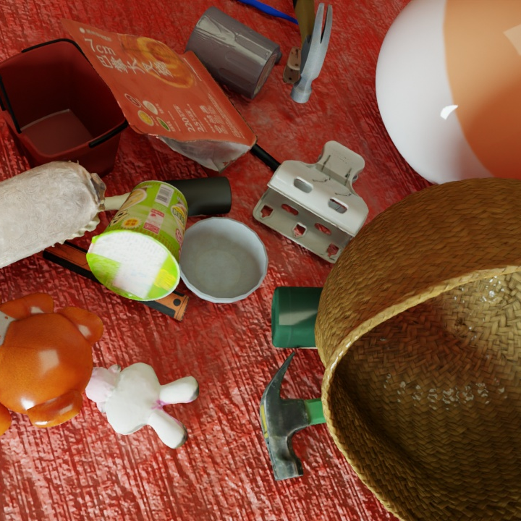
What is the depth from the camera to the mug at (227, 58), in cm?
89.9
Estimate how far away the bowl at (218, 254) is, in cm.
77.3
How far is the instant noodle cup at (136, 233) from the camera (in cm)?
71.9
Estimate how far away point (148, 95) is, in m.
0.71
